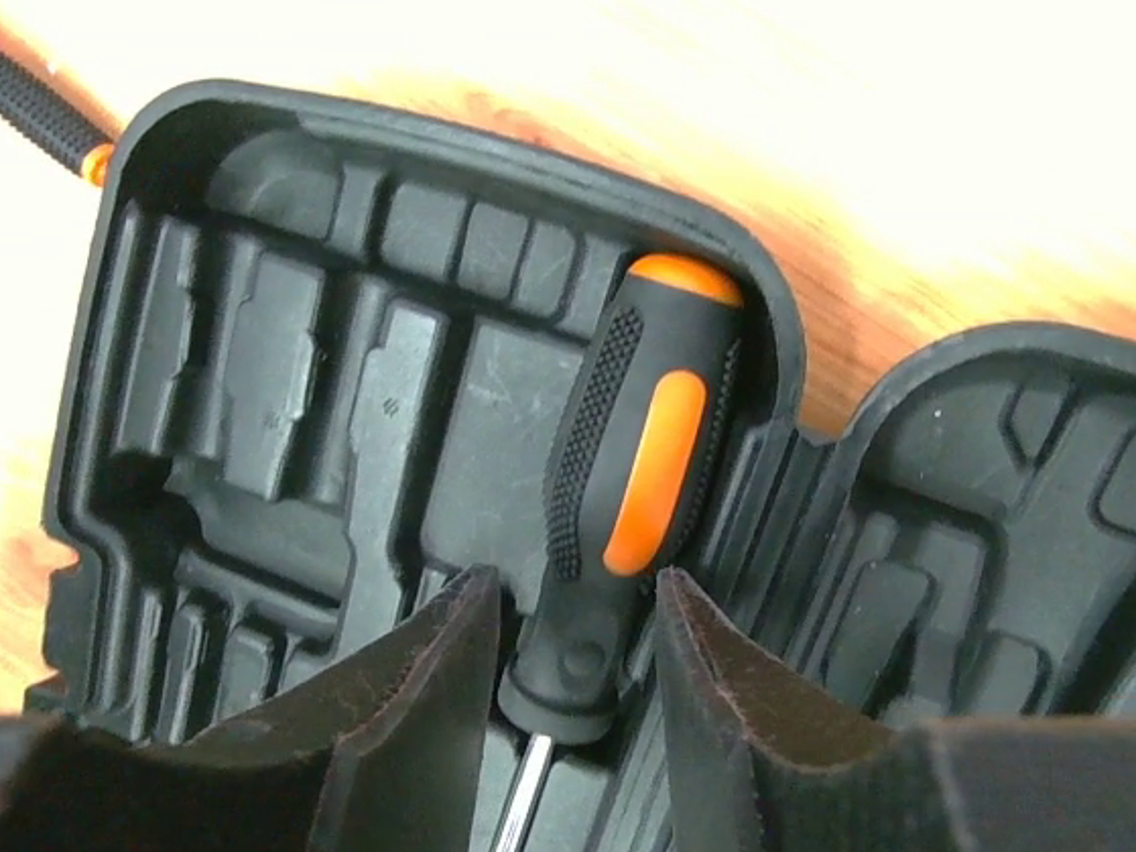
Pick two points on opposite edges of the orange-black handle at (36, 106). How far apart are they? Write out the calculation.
Real size ≈ 1.3 cm
Opposite edges: (18, 128), (52, 88)
Size in pixels = √((52 - 18)² + (128 - 88)²) = 52 px
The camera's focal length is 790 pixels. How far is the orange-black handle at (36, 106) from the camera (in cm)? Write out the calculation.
Depth = focal length · real size / size in pixels = 790 · 1.3 / 52 = 19.8 cm
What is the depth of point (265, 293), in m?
0.166
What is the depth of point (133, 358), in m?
0.173
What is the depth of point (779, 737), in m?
0.072
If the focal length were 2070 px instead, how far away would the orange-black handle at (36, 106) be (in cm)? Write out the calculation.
Depth = focal length · real size / size in pixels = 2070 · 1.3 / 52 = 51.8 cm
